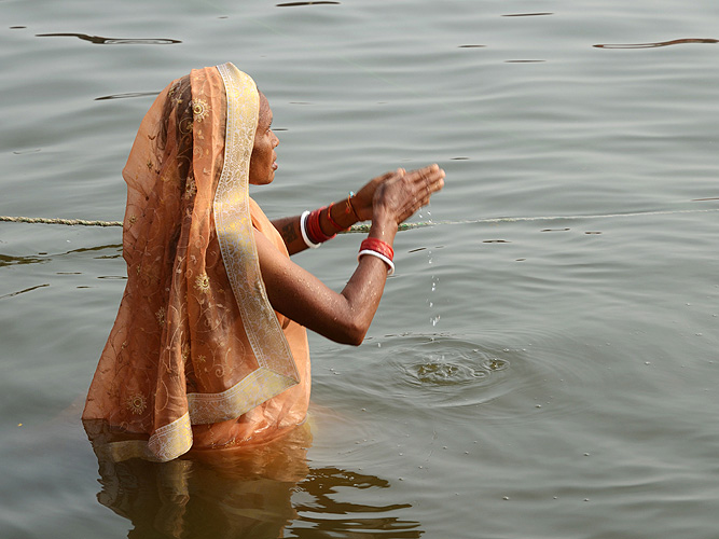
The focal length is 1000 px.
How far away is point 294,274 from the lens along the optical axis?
9.66 feet

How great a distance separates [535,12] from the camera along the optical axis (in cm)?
1073

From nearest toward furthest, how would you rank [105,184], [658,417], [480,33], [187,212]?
[187,212] < [658,417] < [105,184] < [480,33]

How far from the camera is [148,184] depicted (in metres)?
2.94

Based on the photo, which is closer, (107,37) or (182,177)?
(182,177)

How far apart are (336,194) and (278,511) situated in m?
3.41

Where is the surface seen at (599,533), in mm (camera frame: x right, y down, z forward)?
(721, 790, 3019)

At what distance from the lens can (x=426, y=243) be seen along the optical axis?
222 inches

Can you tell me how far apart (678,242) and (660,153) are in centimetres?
155

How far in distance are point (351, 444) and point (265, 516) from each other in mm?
533

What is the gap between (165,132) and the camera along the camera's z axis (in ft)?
9.43

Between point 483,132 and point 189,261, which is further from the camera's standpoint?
point 483,132

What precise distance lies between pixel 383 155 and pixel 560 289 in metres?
2.25

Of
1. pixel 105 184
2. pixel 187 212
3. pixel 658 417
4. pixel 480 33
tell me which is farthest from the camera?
pixel 480 33

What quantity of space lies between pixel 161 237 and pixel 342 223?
35.6 inches

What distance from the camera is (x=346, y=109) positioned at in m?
8.01

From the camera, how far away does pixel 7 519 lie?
10.2 feet

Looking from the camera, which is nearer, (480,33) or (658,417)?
(658,417)

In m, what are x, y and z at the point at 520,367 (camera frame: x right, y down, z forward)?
(0.67, 0.40, 4.17)

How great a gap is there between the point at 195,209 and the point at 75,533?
1.07m

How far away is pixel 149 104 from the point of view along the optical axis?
8.20 metres

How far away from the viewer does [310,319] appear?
297cm

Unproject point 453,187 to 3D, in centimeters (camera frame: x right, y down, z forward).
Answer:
(60, -53, 643)
